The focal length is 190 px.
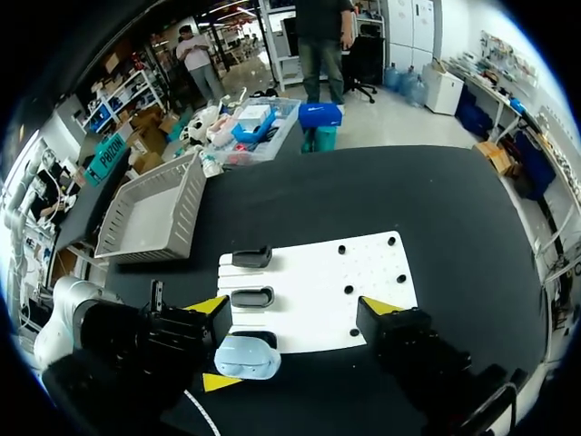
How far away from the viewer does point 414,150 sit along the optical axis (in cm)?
37.3

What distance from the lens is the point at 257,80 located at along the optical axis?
9.473 feet

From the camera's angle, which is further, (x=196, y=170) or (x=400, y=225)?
(x=196, y=170)

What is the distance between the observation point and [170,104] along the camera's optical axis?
2213 mm

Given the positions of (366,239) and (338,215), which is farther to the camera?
(338,215)

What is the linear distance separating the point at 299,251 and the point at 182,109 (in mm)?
3599

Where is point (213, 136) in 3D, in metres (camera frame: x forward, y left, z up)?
(0.763, 0.376, 0.426)

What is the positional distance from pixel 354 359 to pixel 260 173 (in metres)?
0.390

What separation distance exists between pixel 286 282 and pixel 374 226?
16.8 centimetres

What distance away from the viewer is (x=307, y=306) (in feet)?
0.817

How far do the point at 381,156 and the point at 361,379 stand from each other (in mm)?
423

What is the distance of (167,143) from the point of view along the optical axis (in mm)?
2222

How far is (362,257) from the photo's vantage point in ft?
0.881

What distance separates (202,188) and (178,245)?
0.556 feet

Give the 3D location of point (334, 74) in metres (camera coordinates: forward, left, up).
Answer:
(1.400, -0.391, 1.497)

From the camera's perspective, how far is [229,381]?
0.110 m

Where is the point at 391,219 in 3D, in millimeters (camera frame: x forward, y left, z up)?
(299, -167, 15)

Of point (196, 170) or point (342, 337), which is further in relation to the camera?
point (196, 170)

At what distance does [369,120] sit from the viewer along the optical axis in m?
1.699

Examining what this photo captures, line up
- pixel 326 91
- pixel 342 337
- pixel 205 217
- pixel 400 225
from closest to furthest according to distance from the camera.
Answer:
pixel 342 337, pixel 400 225, pixel 205 217, pixel 326 91

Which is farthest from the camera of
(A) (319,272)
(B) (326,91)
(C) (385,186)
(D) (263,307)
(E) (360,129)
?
(B) (326,91)

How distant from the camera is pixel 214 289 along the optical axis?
0.291m

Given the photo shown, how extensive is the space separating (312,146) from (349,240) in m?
1.241
